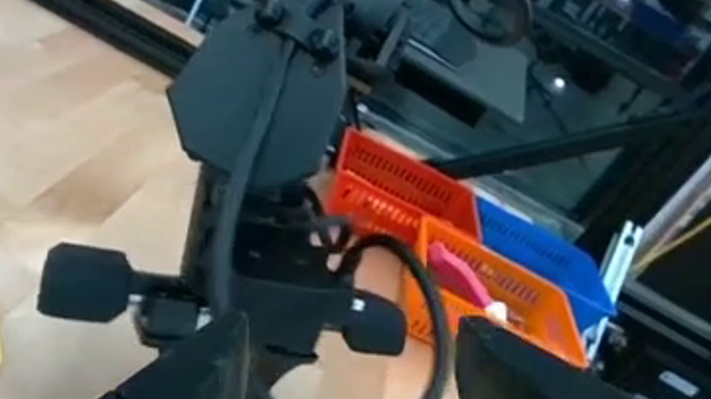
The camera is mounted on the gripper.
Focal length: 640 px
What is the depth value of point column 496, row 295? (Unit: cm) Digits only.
59.4
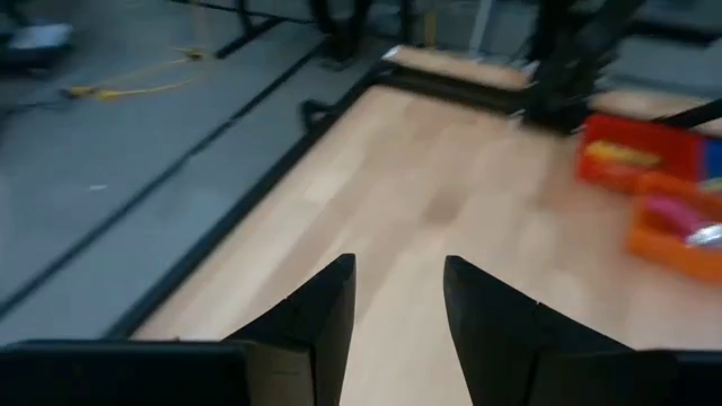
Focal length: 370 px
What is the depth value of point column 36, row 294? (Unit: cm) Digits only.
150.5
